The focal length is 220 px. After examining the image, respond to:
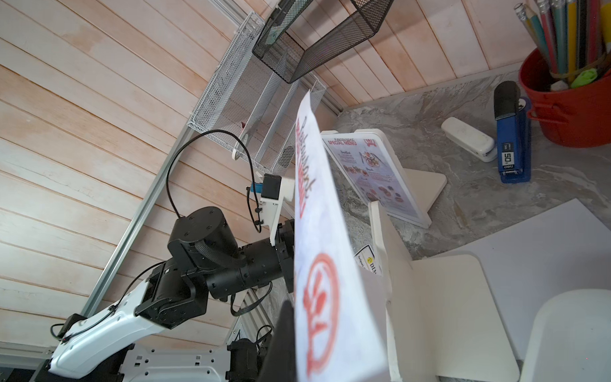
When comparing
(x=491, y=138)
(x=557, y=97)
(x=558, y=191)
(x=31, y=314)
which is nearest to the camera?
(x=557, y=97)

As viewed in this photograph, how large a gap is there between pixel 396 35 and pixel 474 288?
51.7cm

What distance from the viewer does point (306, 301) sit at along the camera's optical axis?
7.6 cm

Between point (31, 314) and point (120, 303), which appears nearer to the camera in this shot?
point (120, 303)

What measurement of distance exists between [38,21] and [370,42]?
810 mm

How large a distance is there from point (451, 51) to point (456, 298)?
1.562 feet

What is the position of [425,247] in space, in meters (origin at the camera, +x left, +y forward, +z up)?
(-0.220, 0.425, -0.097)

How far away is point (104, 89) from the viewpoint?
1.856 ft

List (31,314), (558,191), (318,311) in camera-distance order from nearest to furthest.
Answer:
1. (318,311)
2. (558,191)
3. (31,314)

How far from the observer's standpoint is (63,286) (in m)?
0.59

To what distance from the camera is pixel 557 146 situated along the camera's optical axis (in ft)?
1.13

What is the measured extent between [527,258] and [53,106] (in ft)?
3.27

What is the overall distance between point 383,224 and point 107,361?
0.48 metres

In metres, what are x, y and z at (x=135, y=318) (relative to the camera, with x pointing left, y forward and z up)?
(0.234, 0.301, -0.164)

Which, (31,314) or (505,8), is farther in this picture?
(31,314)

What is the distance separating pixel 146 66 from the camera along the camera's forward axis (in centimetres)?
60.1

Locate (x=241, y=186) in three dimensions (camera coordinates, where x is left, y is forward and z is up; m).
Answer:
(0.228, 0.772, 0.017)

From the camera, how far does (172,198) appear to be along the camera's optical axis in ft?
2.22

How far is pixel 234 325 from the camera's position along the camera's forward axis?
82.9cm

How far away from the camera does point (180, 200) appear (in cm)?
68.8

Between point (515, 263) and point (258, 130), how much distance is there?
2.113 ft

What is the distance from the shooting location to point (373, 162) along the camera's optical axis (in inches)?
15.43

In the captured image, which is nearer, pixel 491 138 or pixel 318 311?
pixel 318 311
